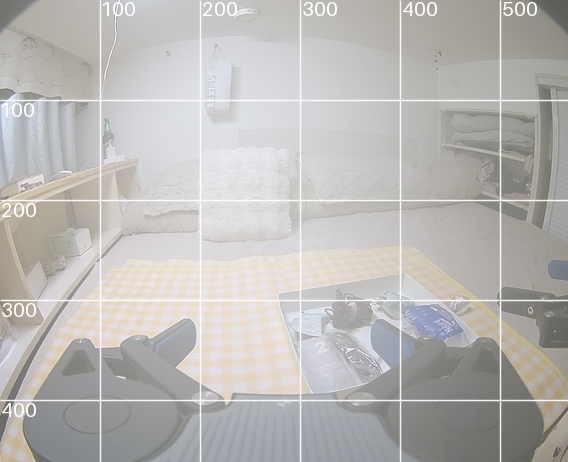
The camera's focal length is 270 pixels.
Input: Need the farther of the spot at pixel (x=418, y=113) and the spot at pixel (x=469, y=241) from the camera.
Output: The spot at pixel (x=418, y=113)
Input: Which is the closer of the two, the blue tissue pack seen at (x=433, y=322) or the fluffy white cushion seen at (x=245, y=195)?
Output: The blue tissue pack
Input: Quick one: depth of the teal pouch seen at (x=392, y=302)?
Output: 50.0 cm
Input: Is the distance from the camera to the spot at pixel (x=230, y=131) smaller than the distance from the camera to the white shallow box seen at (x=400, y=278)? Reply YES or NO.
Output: NO
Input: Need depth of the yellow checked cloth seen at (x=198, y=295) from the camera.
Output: 62.8 cm
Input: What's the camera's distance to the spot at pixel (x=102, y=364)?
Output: 6.8 cm
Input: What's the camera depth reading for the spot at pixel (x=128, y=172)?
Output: 115.5 cm
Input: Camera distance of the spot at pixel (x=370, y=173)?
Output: 120.0 cm
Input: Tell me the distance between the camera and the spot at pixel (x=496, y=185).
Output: 121.5 cm
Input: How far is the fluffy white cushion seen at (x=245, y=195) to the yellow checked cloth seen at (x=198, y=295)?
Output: 43.9 cm
